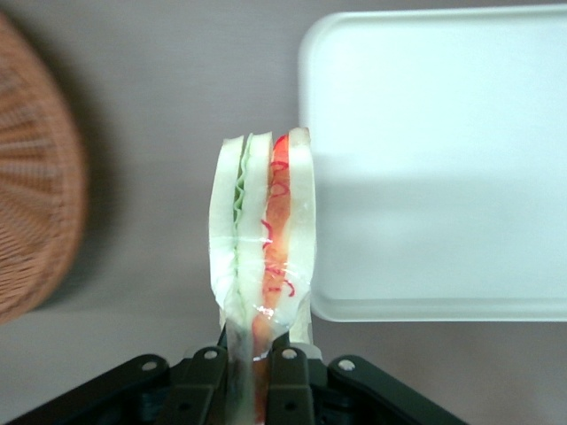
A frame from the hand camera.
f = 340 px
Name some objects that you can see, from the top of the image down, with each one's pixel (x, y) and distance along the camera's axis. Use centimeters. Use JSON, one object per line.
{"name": "white plastic tray", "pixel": [439, 137], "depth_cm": 28.8}
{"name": "brown wicker basket", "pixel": [42, 179], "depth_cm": 29.7}

